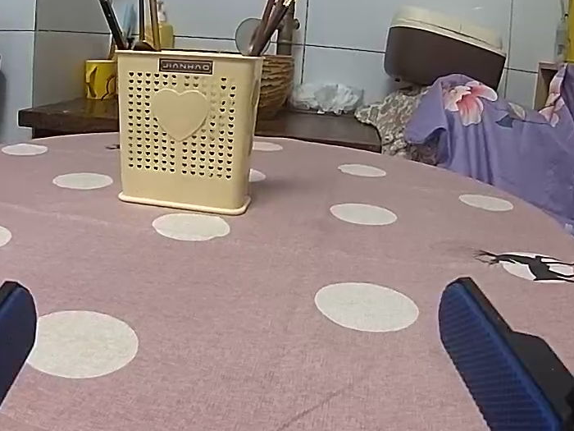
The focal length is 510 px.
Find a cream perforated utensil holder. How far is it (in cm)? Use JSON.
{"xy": [187, 108], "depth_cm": 47.8}
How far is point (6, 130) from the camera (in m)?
1.160
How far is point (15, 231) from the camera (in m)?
0.400
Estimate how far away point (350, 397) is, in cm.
22.2
